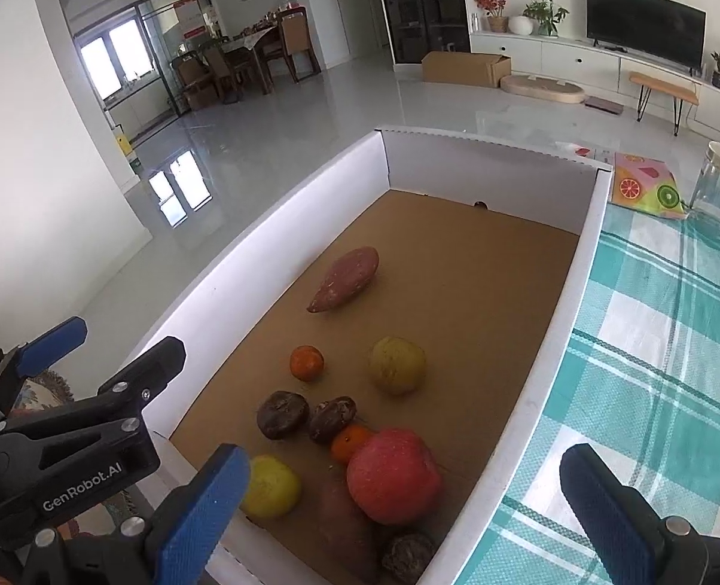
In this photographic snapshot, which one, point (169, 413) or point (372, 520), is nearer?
point (372, 520)

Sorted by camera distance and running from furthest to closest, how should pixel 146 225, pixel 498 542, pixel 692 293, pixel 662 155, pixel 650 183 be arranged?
pixel 146 225, pixel 662 155, pixel 650 183, pixel 692 293, pixel 498 542

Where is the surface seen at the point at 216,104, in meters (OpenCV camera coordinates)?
(-1.811, -2.358, 3.903)

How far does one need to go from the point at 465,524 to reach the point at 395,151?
0.443 metres

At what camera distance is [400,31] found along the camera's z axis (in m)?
2.665

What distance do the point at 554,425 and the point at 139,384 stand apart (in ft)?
0.944

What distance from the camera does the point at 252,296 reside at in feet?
1.216

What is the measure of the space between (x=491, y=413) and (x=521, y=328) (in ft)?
0.295

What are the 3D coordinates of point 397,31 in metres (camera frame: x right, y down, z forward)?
(0.245, -2.358, 2.683)

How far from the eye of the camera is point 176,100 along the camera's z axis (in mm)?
3998

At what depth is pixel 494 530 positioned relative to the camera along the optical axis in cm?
21.3

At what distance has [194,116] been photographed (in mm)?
3805

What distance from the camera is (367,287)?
393 mm

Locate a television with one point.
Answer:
(644, 25)

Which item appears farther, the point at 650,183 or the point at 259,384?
the point at 650,183

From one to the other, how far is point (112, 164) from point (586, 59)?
3508 mm

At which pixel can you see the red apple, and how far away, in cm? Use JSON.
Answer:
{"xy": [393, 477], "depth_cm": 20.7}

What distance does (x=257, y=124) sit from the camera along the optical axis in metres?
2.772

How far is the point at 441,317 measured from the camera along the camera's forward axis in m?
0.344
